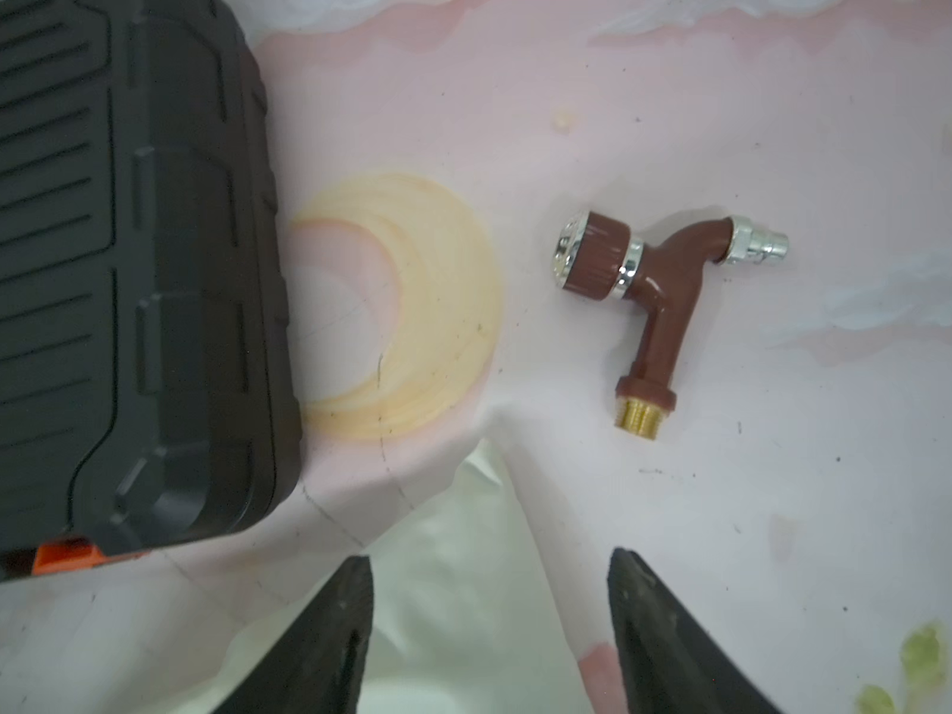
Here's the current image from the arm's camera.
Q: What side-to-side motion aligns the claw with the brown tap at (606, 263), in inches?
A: 2.1 in right
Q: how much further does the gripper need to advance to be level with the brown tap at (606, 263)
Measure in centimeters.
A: around 12.0 cm
